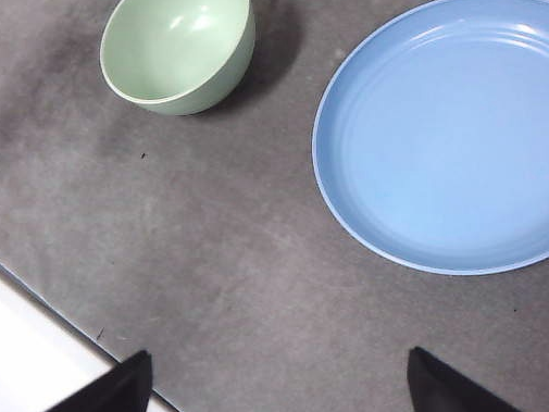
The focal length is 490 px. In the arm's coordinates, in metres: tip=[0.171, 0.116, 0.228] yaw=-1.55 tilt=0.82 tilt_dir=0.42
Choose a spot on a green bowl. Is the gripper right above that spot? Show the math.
Green bowl: pixel (177, 45)
Spot straight below the gripper: (406, 410)
Error right in the picture ≈ -0.176 m
Error up in the picture ≈ 0.320 m
Picture right, in the arm's axes = (cos(yaw), sin(yaw)) = (cos(-1.55), sin(-1.55)) = (0.021, -1.000)
Picture up, in the arm's axes = (-sin(yaw), cos(yaw)) = (1.000, 0.021)
Move = error right × picture right + error up × picture up = -0.176 × (0.021, -1.000) + 0.320 × (1.000, 0.021) = (0.316, 0.183) m
Goal = tip + move = (0.171, 0.116) + (0.316, 0.183) = (0.487, 0.299) m
Distance to move = √(0.316² + 0.183²) = 0.365 m
Lined up (within 0.02 m)? 0.365 ≥ 0.02, so no
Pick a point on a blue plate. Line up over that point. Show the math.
Blue plate: pixel (464, 142)
Spot straight below the gripper: (406, 410)
Error right in the picture ≈ 0.055 m
Error up in the picture ≈ 0.174 m
Picture right, in the arm's axes = (cos(yaw), sin(yaw)) = (cos(-1.55), sin(-1.55)) = (0.021, -1.000)
Picture up, in the arm's axes = (-sin(yaw), cos(yaw)) = (1.000, 0.021)
Move = error right × picture right + error up × picture up = 0.055 × (0.021, -1.000) + 0.174 × (1.000, 0.021) = (0.175, -0.051) m
Goal = tip + move = (0.171, 0.116) + (0.175, -0.051) = (0.346, 0.065) m
Distance to move = √(0.175² + (-0.051)²) = 0.182 m
Already lined up (within 0.02 m)? 0.182 ≥ 0.02, so no
